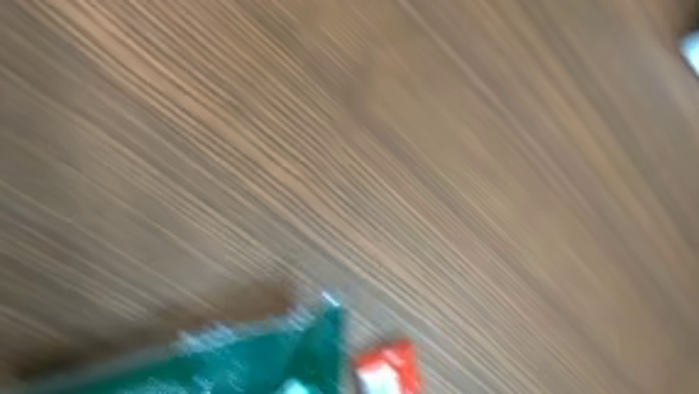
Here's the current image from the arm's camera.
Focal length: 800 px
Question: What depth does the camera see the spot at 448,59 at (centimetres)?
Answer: 36.6 centimetres

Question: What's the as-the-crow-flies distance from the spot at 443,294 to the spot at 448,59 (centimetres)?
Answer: 11.2 centimetres

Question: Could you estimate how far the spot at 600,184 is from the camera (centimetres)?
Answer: 44.6 centimetres

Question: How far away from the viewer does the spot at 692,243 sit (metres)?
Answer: 0.514 metres

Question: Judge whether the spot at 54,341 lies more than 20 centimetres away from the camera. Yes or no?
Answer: Yes

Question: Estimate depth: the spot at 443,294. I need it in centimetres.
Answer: 38.6 centimetres

